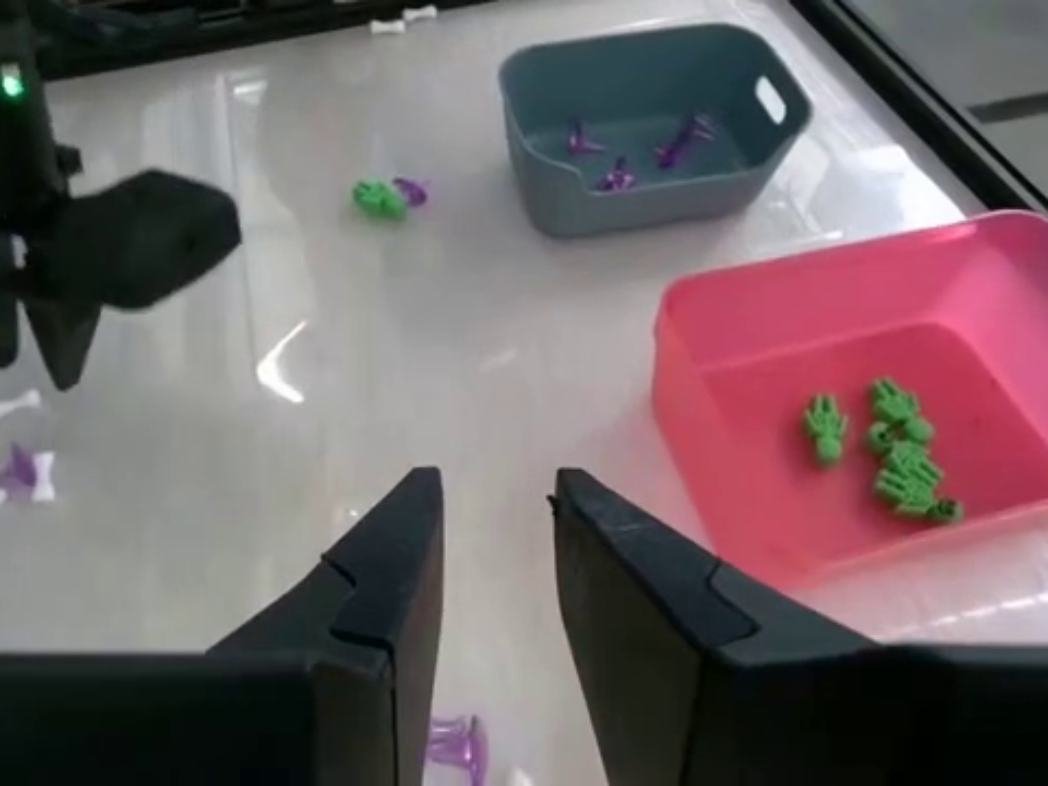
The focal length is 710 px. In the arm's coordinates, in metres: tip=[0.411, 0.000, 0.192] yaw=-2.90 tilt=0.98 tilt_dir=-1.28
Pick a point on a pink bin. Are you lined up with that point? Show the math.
Pink bin: pixel (1040, 284)
Where the gripper would land, going straight down: (510, 734)
Error right in the picture ≈ 0.243 m
Error up in the picture ≈ 0.170 m
Picture right, in the arm's axes = (cos(yaw), sin(yaw)) = (cos(-2.90), sin(-2.90)) = (-0.971, -0.239)
Picture up, in the arm's axes = (-sin(yaw), cos(yaw)) = (0.239, -0.971)
Move = error right × picture right + error up × picture up = 0.243 × (-0.971, -0.239) + 0.170 × (0.239, -0.971) = (-0.195, -0.223) m
Goal = tip + move = (0.411, 0.000) + (-0.195, -0.223) = (0.216, -0.223) m
Length of the move = √((-0.195)² + (-0.223)²) = 0.296 m
Lined up (within 0.02 m)? 0.296 ≥ 0.02, so no
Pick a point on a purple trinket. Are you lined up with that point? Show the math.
Purple trinket: pixel (455, 749)
Where the gripper would land, going straight down: (510, 734)
Error right in the picture ≈ -0.021 m
Error up in the picture ≈ -0.005 m
Picture right, in the arm's axes = (cos(yaw), sin(yaw)) = (cos(-2.90), sin(-2.90)) = (-0.971, -0.239)
Picture up, in the arm's axes = (-sin(yaw), cos(yaw)) = (0.239, -0.971)
Move = error right × picture right + error up × picture up = -0.021 × (-0.971, -0.239) + (-0.005) × (0.239, -0.971) = (0.019, 0.010) m
Goal = tip + move = (0.411, 0.000) + (0.019, 0.010) = (0.430, 0.010) m
Length of the move = √(0.019² + 0.010²) = 0.021 m
Lined up (within 0.02 m)? 0.021 ≥ 0.02, so no
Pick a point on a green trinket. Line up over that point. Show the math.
Green trinket: pixel (380, 197)
Where the gripper would land, going straight down: (510, 734)
Error right in the picture ≈ -0.061 m
Error up in the picture ≈ 0.280 m
Picture right, in the arm's axes = (cos(yaw), sin(yaw)) = (cos(-2.90), sin(-2.90)) = (-0.971, -0.239)
Picture up, in the arm's axes = (-sin(yaw), cos(yaw)) = (0.239, -0.971)
Move = error right × picture right + error up × picture up = -0.061 × (-0.971, -0.239) + 0.280 × (0.239, -0.971) = (0.126, -0.257) m
Goal = tip + move = (0.411, 0.000) + (0.126, -0.257) = (0.537, -0.257) m
Length of the move = √(0.126² + (-0.257)²) = 0.286 m
Lined up already (within 0.02 m)? 0.286 ≥ 0.02, so no
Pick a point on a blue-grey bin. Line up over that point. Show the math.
Blue-grey bin: pixel (745, 177)
Where the gripper would land, going straight down: (510, 734)
Error right in the picture ≈ 0.135 m
Error up in the picture ≈ 0.254 m
Picture right, in the arm's axes = (cos(yaw), sin(yaw)) = (cos(-2.90), sin(-2.90)) = (-0.971, -0.239)
Picture up, in the arm's axes = (-sin(yaw), cos(yaw)) = (0.239, -0.971)
Move = error right × picture right + error up × picture up = 0.135 × (-0.971, -0.239) + 0.254 × (0.239, -0.971) = (-0.070, -0.279) m
Goal = tip + move = (0.411, 0.000) + (-0.070, -0.279) = (0.341, -0.279) m
Length of the move = √((-0.070)² + (-0.279)²) = 0.288 m
Lined up already (within 0.02 m)? 0.288 ≥ 0.02, so no
